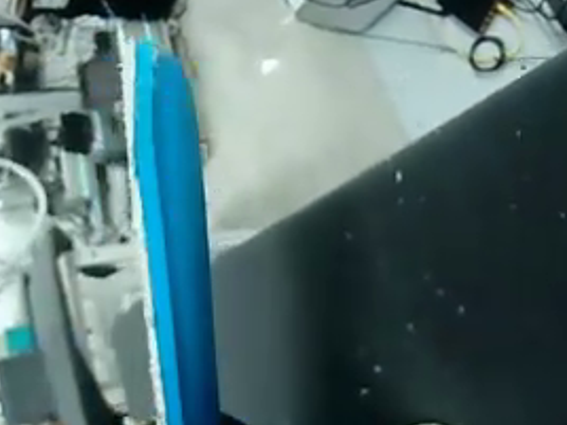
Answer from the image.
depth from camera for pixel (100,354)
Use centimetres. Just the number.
118.3
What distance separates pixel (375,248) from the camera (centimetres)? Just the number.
23.0
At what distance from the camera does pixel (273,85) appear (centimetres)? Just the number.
144.3
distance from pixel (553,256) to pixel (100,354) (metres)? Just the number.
1.274
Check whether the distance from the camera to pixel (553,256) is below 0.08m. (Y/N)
N.
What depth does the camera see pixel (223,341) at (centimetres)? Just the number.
36.7
